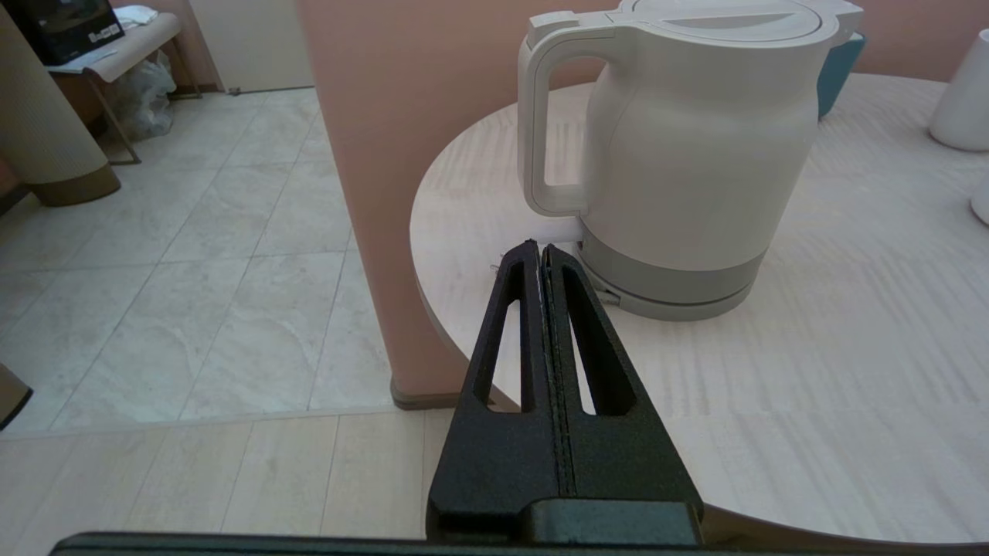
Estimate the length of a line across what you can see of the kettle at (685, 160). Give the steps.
True size ≈ 17.3 cm
Endpoints: (518, 160), (805, 160)
Size in the image = 805 − 518 = 287 px
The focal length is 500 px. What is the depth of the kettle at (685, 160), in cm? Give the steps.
Distance = focal length × true size ÷ size in the image = 500 × 17.3 ÷ 287 = 30.1 cm
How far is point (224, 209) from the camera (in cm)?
187.5
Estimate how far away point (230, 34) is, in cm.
249.1
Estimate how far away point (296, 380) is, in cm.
130.6
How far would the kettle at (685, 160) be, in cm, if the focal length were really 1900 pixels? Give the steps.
Distance = focal length × true size ÷ size in the image = 1900 × 17.3 ÷ 287 = 114.5 cm
